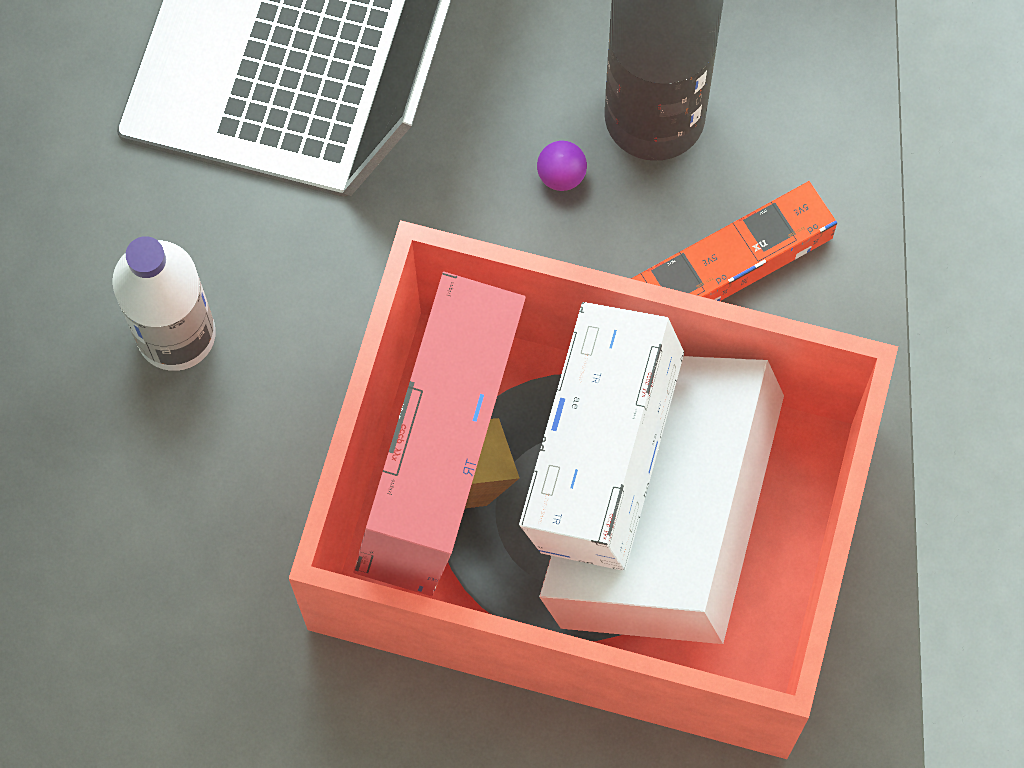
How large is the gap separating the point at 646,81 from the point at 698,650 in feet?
1.514

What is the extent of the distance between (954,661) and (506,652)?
3.669 ft

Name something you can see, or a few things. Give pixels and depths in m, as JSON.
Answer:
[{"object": "box", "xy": [748, 247], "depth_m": 2.140}]

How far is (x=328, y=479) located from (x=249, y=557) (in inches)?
7.38

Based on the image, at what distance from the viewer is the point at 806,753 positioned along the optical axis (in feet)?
6.698

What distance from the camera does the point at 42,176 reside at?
220.6 cm

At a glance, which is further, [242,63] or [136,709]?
[242,63]

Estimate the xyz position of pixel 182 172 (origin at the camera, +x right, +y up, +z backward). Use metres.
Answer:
(-0.284, 0.183, -2.206)

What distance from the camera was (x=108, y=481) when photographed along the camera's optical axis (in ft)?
6.950

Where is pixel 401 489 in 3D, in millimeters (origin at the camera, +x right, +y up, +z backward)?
(-80, -76, -1846)

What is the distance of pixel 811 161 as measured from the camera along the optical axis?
2205 millimetres

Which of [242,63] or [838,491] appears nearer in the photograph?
[838,491]

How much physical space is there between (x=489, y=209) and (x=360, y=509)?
0.289 meters

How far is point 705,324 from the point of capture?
200.0 centimetres

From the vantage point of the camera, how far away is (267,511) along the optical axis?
210.9 centimetres

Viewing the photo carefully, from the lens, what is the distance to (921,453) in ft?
9.901

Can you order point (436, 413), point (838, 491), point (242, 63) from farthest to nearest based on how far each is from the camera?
point (242, 63) → point (838, 491) → point (436, 413)

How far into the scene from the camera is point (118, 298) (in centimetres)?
203.3
